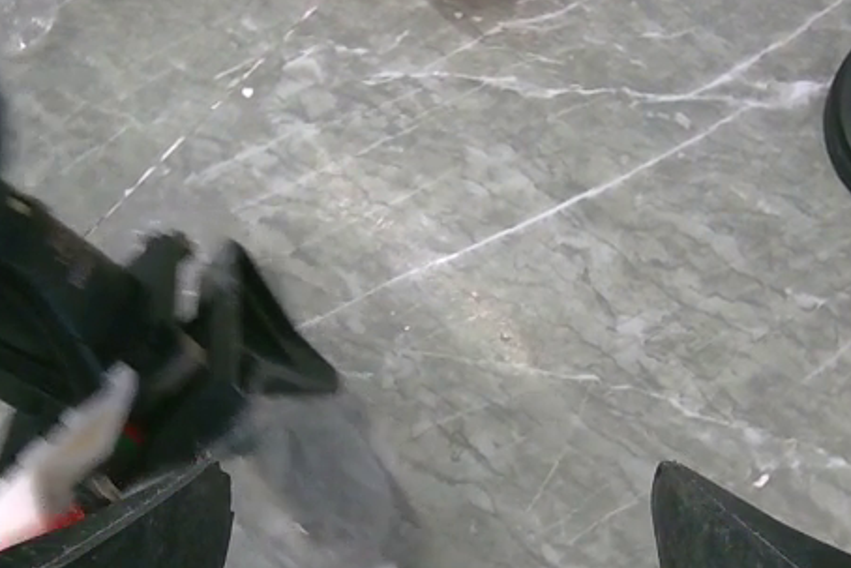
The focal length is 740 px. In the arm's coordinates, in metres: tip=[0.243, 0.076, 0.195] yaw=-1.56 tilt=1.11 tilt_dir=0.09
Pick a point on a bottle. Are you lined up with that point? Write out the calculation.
Bottle: pixel (315, 495)
Where the gripper would land if it went straight down: (526, 526)
Gap right in the picture ~ -0.099 m
Gap up in the picture ~ 0.015 m
Picture right, in the arm's axes = (cos(yaw), sin(yaw)) = (cos(-1.56), sin(-1.56)) = (0.011, -1.000)
Picture up, in the arm's axes = (-sin(yaw), cos(yaw)) = (1.000, 0.011)
Move = gap right * picture right + gap up * picture up = -0.099 * (0.011, -1.000) + 0.015 * (1.000, 0.011) = (0.014, 0.099) m
New position = tip + move = (0.243, 0.076) + (0.014, 0.099) = (0.257, 0.175) m
Length of the move = sqrt(0.014**2 + 0.099**2) = 0.100 m
Lined up (within 0.02 m)? 0.100 >= 0.02, so no
